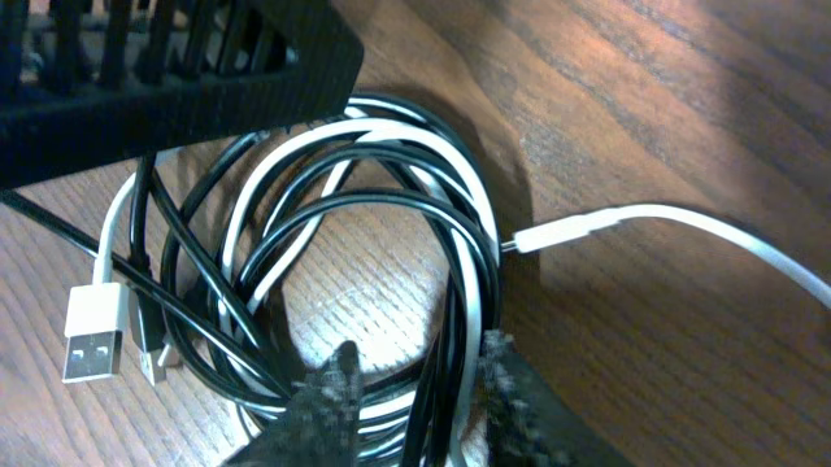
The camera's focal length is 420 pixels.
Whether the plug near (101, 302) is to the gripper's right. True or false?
False
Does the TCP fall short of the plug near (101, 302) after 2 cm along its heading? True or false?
True
